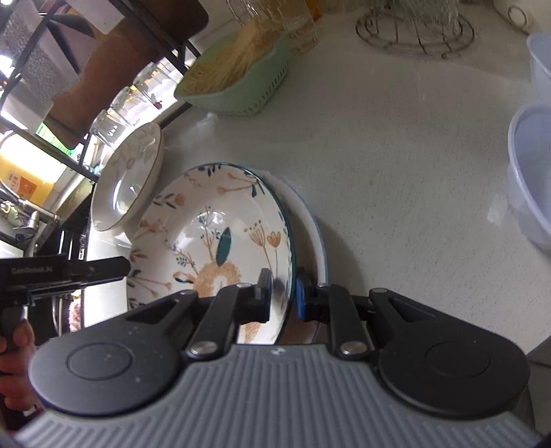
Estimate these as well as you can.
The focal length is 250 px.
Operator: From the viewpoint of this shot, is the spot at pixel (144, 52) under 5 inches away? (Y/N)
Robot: N
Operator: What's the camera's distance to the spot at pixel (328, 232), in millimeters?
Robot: 197
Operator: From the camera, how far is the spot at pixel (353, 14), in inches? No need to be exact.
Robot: 12
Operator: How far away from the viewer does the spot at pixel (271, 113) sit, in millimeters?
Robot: 278
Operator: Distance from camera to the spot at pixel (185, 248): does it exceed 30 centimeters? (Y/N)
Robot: N
